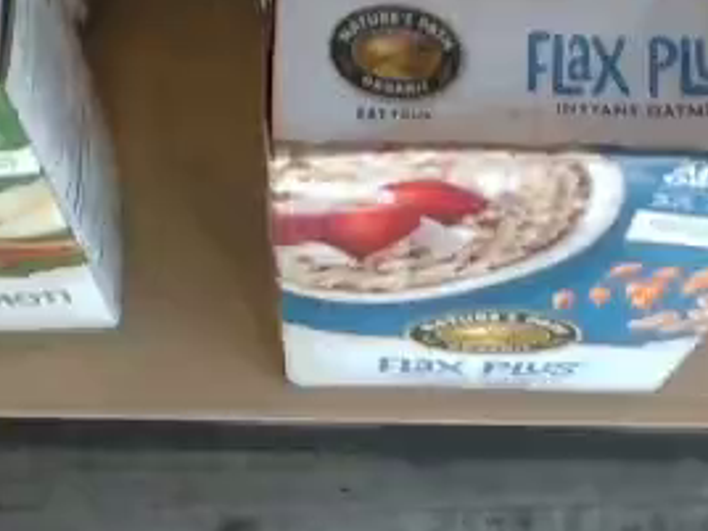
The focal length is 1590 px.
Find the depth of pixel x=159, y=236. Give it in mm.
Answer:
543 mm or so.
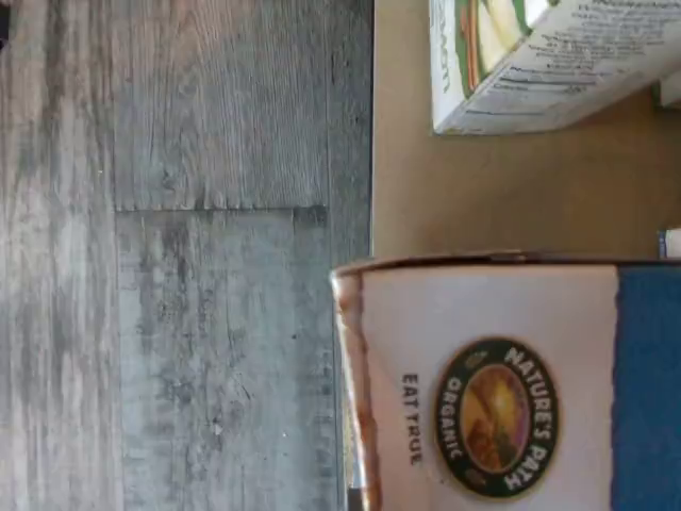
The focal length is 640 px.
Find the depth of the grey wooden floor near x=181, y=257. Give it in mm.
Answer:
399 mm or so.
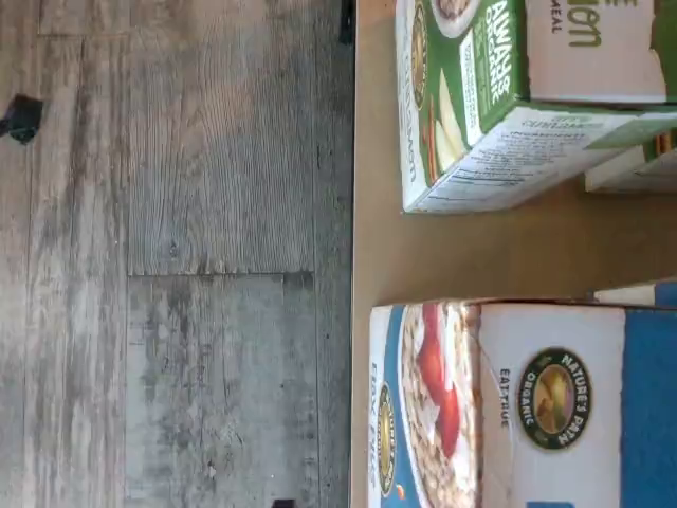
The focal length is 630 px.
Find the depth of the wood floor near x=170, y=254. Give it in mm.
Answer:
457 mm or so.
